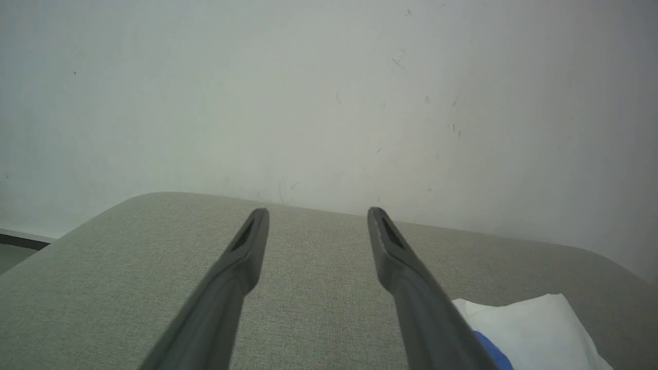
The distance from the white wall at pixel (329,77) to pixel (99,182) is 68.3cm.
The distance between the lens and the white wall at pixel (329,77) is 55.8cm.
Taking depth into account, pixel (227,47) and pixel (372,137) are 38.1cm apart.
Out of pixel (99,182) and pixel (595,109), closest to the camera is pixel (595,109).
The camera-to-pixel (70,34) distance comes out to 53.8cm.
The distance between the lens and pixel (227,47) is 54.3cm.
